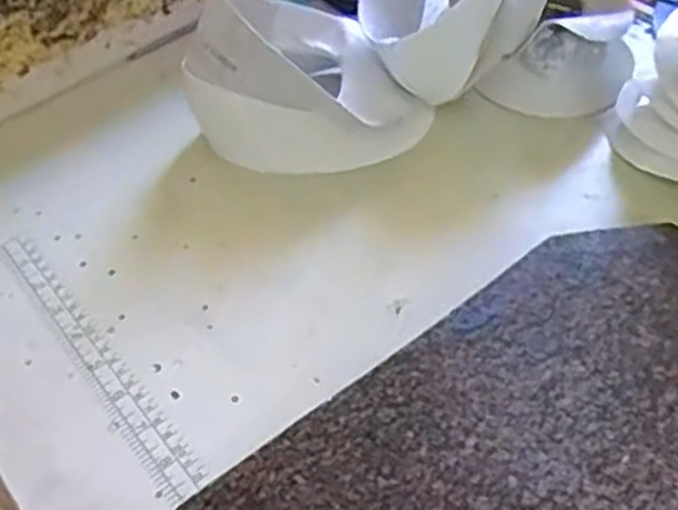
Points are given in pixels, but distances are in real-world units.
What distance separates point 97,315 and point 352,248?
148 millimetres

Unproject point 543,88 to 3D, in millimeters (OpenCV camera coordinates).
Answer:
(134, -109, 533)

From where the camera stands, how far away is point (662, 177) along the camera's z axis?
1.592 feet

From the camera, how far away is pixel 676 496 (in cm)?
32.7

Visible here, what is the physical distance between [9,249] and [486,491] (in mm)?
325

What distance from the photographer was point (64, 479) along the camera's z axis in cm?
38.5

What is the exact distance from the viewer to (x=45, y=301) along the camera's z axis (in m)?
0.468

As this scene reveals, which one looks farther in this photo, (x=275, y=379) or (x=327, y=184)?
(x=327, y=184)

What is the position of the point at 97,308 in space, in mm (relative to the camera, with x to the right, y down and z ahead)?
(-136, 30, 461)

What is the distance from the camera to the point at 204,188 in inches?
20.55

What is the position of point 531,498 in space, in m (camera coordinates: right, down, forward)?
(0.080, 0.101, 0.334)

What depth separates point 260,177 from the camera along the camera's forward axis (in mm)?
523

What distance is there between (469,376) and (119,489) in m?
0.171

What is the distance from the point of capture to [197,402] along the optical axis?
0.409m

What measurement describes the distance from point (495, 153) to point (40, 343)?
29.6cm

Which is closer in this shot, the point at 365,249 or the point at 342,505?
the point at 342,505

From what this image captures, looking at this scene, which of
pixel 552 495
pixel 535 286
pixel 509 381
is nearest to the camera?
pixel 552 495

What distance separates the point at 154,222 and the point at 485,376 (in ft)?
0.771

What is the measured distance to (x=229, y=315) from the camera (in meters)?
0.446

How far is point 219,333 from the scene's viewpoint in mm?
438

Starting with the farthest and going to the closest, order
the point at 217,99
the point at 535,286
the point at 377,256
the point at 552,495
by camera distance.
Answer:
the point at 217,99 > the point at 377,256 > the point at 535,286 > the point at 552,495

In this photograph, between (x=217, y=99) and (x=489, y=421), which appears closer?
(x=489, y=421)

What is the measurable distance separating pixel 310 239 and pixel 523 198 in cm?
13.1
